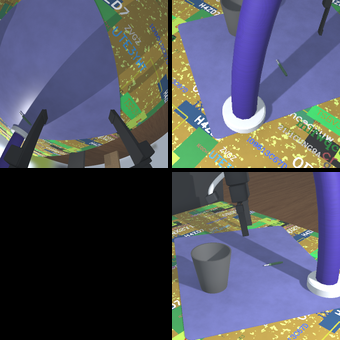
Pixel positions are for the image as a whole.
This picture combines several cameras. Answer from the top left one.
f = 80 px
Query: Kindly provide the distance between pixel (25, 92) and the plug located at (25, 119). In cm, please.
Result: ~10.0 cm
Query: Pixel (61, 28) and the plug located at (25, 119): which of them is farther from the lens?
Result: The plug located at (25, 119)
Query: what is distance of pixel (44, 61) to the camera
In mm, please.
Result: ~116 mm
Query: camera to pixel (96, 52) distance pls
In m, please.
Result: ~0.111 m
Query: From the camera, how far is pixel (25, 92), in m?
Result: ~0.142 m
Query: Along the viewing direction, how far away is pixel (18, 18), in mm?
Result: ~78 mm
